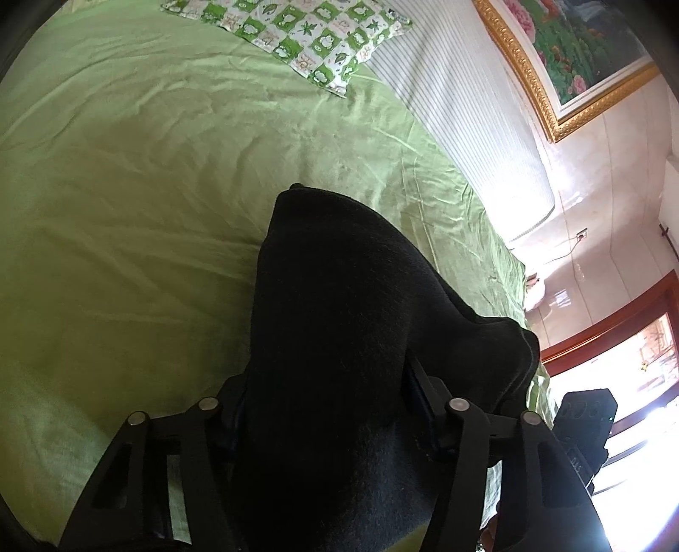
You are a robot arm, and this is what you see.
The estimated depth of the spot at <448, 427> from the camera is 6.9 cm.
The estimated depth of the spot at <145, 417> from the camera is 6.1 cm.
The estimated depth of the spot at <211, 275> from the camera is 13.0 cm.
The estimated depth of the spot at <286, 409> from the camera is 7.6 cm.
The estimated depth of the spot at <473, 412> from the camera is 6.9 cm.
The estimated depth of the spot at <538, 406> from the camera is 40.6 cm.
